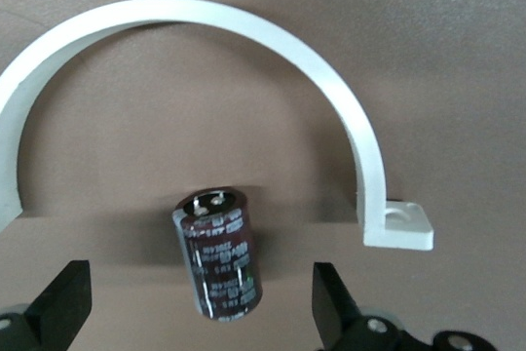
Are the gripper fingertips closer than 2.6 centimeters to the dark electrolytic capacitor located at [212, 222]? no
